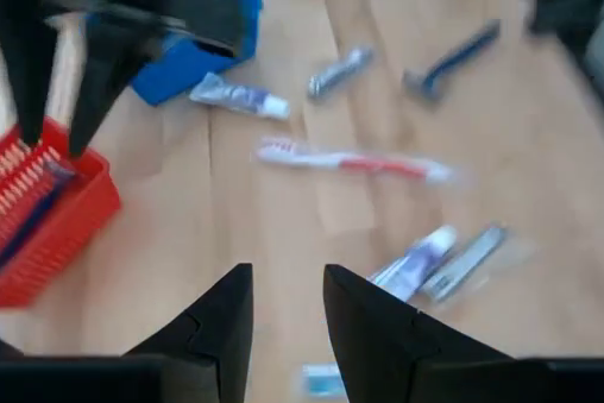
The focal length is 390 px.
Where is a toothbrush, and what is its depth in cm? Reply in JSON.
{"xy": [280, 150], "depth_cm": 33.8}
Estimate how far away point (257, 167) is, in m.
0.345
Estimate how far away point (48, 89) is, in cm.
21.7
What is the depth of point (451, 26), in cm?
37.7
